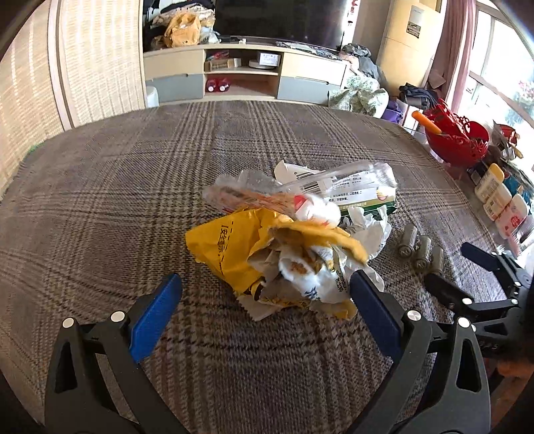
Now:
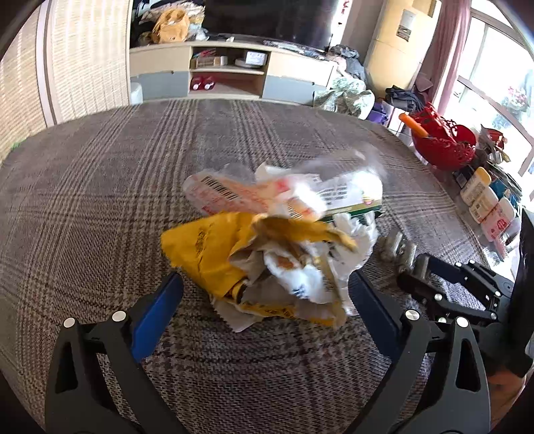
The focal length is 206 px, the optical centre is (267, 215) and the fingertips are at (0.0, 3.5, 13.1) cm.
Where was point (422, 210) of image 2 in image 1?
[436, 206]
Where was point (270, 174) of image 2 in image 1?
[289, 171]
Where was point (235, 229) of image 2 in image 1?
[256, 225]
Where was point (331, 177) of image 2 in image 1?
[347, 176]
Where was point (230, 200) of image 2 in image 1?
[249, 202]
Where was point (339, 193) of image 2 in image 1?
[354, 188]
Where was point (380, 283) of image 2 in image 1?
[395, 276]
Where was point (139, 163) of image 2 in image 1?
[161, 163]
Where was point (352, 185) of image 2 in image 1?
[366, 181]
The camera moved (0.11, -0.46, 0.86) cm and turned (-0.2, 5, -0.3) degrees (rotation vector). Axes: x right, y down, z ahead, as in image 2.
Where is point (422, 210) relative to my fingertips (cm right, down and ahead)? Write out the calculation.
Same point in image 1: (436, 206)
Lens distortion: too large to triangulate
Estimated depth: about 24.1 cm
Right of the camera: about 23.0 cm
Down from the camera: about -0.7 cm
Offset = (right, down, depth) - fingertips = (23.0, -0.7, 24.1) - (0.0, 3.5, 13.1) = (23.0, -4.2, 11.0) cm
Is that point where the fingertips would close? no
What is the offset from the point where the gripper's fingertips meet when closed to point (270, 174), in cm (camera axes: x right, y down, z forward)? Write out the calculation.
Same point in image 1: (289, 171)
Lens distortion: small
With the camera's turn undone = (289, 171) rotated by (0.2, -5, 0.3) degrees = (271, 171)
Shift in y = 171 - 174 = -3 px, too small to triangulate
Estimated depth: about 14.5 cm
Right of the camera = (x - centre x) * depth / focal length = (270 - 267) * 14.5 / 206 = 0.2 cm
Down from the camera = (y - centre y) * depth / focal length = (174 - 215) * 14.5 / 206 = -2.9 cm
Offset = (right, down, depth) - fingertips = (0.2, -2.9, 14.5) - (0.0, 3.5, 13.1) = (0.2, -6.4, 1.4) cm
Is that point where the fingertips would close? no
